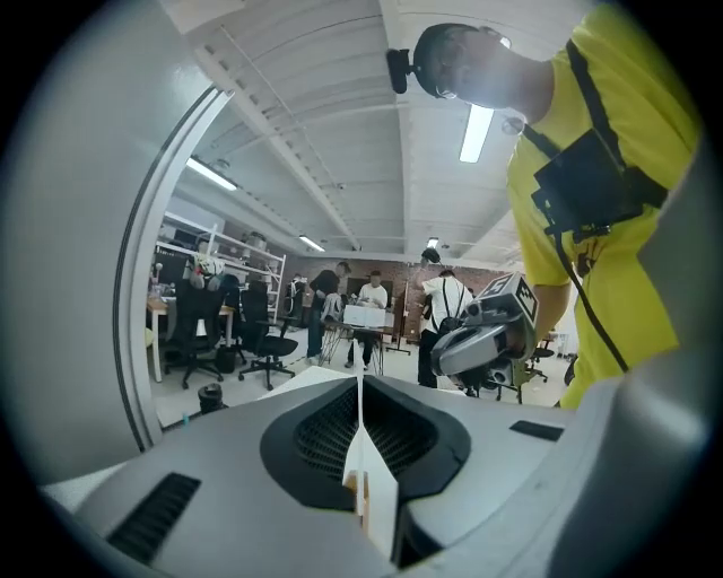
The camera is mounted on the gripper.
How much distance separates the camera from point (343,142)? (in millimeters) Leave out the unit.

1732

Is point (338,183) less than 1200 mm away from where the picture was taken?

no

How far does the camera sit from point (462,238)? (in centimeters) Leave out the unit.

398.6

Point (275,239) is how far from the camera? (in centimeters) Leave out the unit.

439.9

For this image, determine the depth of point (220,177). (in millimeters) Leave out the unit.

1718

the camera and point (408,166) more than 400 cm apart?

no

